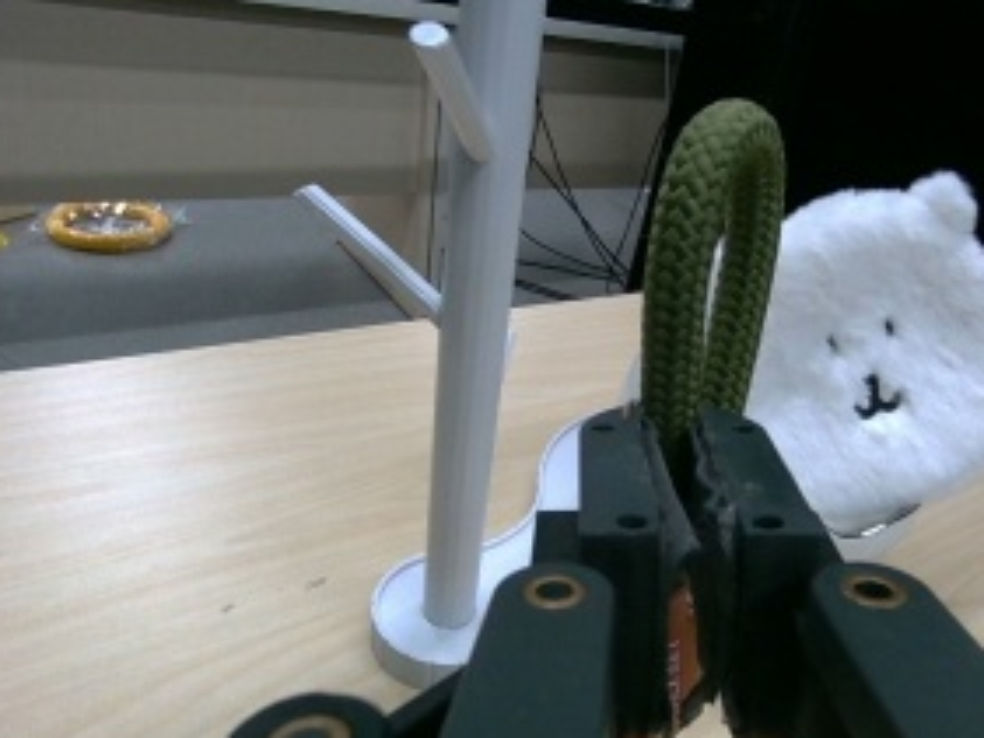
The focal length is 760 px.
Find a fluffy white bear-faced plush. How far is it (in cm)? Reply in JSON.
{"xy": [880, 389], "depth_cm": 30.0}
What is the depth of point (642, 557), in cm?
8.0
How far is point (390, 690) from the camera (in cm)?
27.2
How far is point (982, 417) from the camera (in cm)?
30.6
